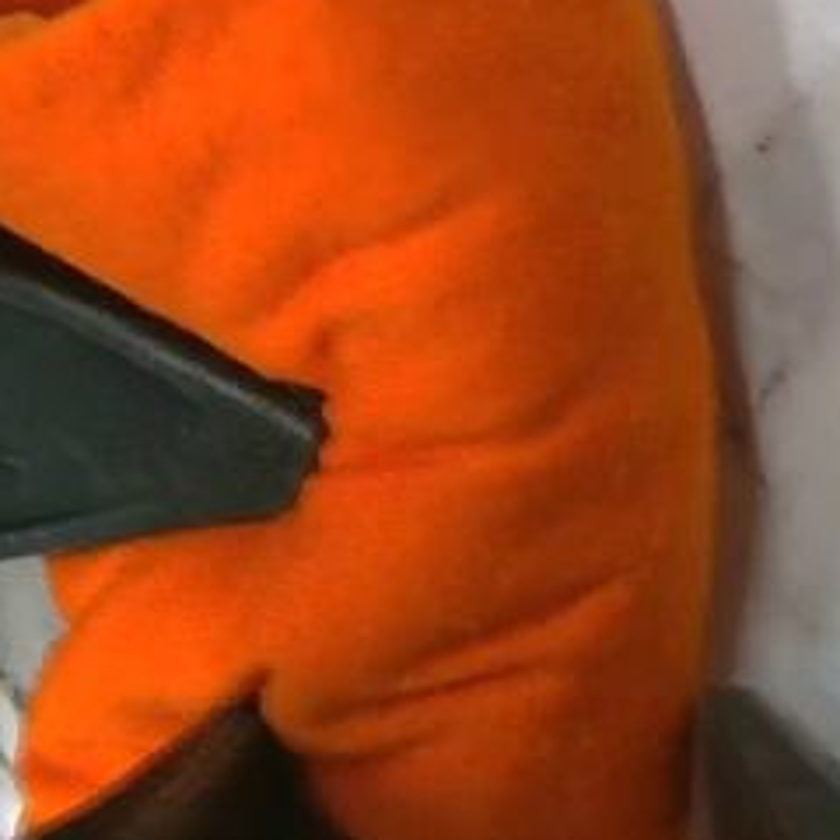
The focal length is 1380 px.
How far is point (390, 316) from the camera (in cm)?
12.3
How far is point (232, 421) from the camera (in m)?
0.132
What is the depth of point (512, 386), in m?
0.124
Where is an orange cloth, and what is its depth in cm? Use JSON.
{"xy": [355, 134], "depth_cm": 11.8}
